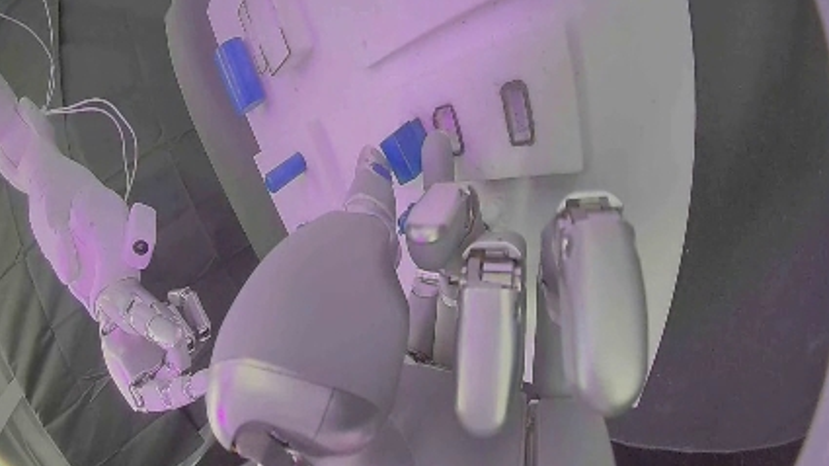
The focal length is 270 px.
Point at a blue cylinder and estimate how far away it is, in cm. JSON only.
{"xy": [236, 69], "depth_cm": 22.0}
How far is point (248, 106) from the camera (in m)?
0.237
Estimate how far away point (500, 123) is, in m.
0.114
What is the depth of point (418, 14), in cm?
11.3
